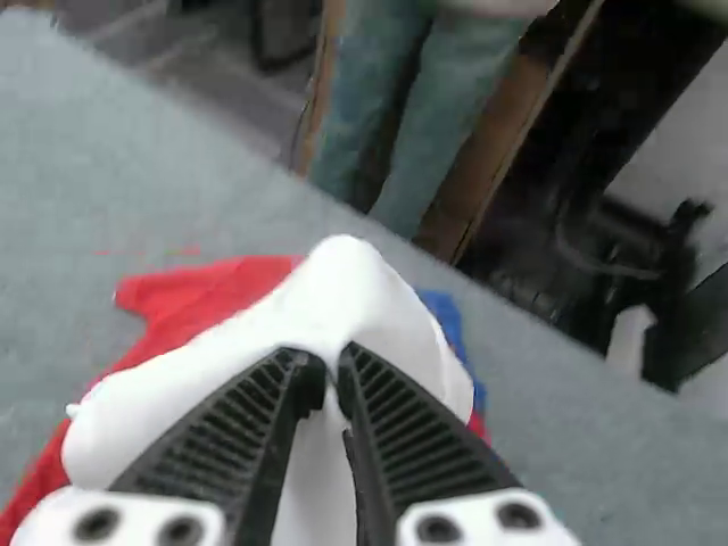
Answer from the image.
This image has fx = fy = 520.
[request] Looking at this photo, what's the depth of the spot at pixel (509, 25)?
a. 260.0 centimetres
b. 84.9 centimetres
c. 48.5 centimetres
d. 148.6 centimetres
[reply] b. 84.9 centimetres
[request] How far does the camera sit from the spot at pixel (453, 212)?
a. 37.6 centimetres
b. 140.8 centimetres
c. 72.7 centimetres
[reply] b. 140.8 centimetres
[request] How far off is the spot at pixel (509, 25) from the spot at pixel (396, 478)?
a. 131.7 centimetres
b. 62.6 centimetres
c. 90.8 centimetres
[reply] c. 90.8 centimetres
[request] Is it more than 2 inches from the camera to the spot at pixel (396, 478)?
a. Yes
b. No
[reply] a. Yes
